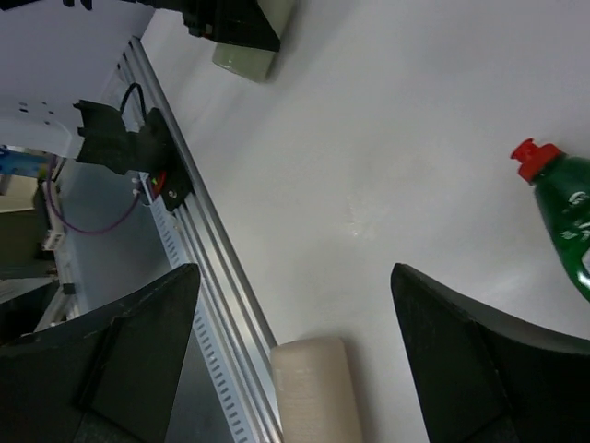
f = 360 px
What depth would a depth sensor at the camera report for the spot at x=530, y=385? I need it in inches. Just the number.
2.4

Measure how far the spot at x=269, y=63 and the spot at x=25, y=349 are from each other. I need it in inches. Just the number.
18.2

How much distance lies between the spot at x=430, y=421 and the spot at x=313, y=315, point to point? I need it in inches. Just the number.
12.2

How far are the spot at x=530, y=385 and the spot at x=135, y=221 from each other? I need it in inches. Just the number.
28.2

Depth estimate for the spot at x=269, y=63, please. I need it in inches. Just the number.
18.2

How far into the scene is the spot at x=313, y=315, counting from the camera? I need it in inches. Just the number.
16.4

